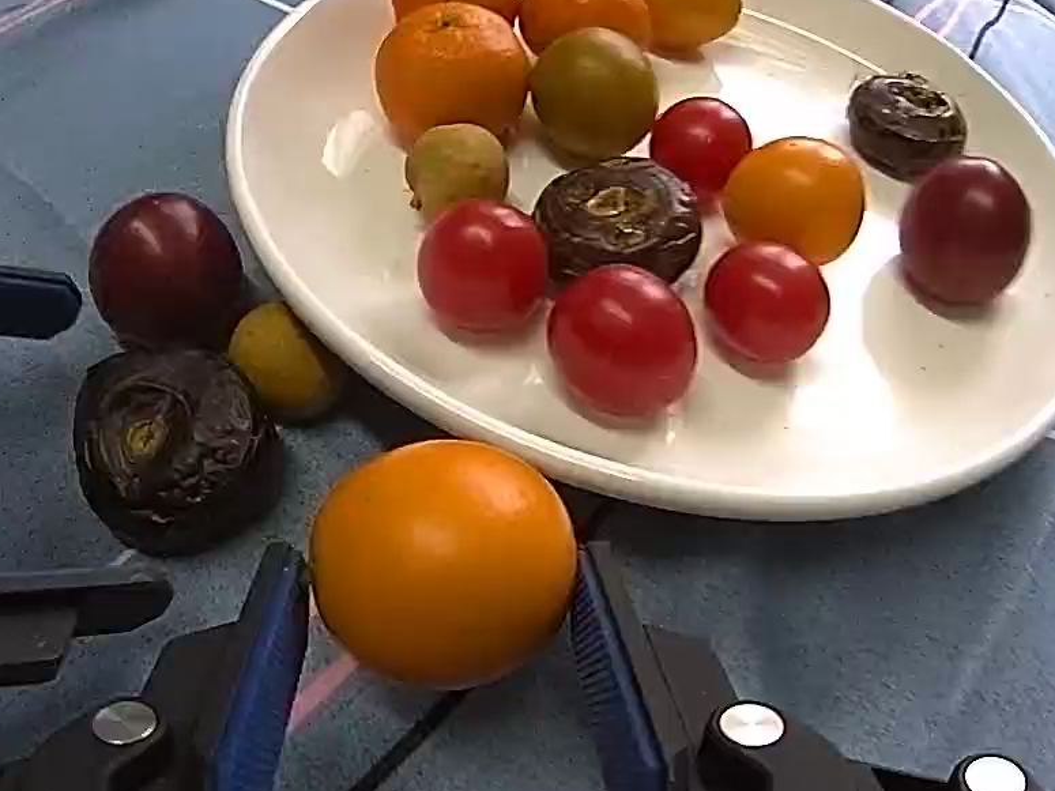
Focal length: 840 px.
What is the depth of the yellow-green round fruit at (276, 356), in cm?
18.5
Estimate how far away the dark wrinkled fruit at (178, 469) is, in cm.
17.0
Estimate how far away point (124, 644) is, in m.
0.155
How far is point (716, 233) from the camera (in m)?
0.225
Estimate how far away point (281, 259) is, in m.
0.175
